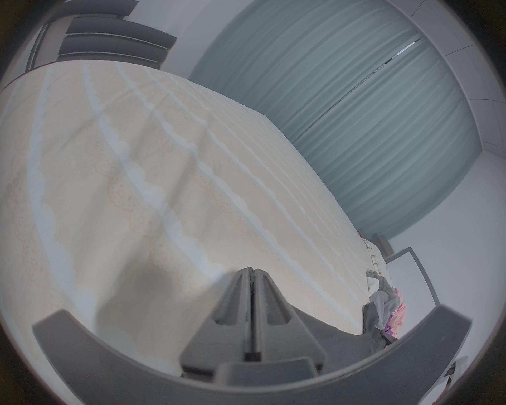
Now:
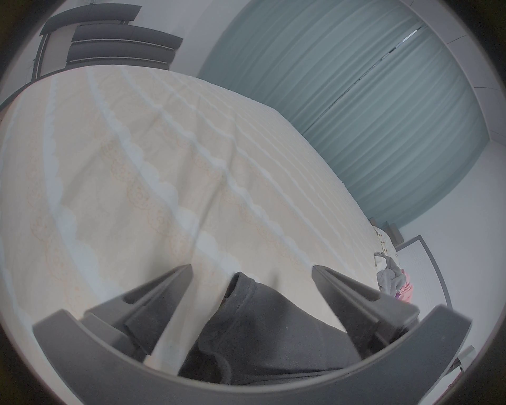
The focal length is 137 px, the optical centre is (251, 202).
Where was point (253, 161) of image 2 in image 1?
[220, 181]
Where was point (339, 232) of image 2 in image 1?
[333, 263]
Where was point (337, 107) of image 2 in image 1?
[330, 116]
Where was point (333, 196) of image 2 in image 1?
[326, 215]
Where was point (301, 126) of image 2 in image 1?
[292, 134]
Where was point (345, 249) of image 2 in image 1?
[339, 284]
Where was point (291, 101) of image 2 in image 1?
[283, 108]
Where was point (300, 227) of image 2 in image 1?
[283, 279]
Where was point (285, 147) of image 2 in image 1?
[272, 158]
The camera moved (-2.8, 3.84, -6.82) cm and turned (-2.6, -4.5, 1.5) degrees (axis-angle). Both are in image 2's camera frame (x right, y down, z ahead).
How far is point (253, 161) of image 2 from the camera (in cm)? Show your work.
Same point in image 1: (220, 181)
Lens distortion: small
With the camera's turn undone = (220, 181) rotated by (2.6, 4.5, -1.5) degrees = (230, 176)
Parallax in x = 230 - 253 = -23 px
Pixels from centre = 230 - 251 = -21 px
Depth = (focal length * move right - pixels from centre * move ahead) / parallax = (137 * (-2.8) - (-21) * (-6.82)) / (-23) = (-383.6 - 143.22) / (-23) = -526.82 / (-23) = 22.9 cm
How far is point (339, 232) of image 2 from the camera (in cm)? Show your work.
Same point in image 1: (333, 263)
Lens distortion: too large to triangulate
Depth by eye ~ 31.5 cm
